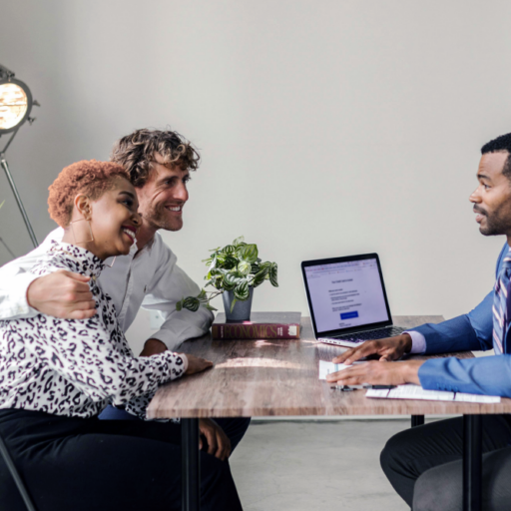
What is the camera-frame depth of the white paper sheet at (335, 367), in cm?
187.7
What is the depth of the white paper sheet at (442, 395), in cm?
158.1
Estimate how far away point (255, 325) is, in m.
2.352
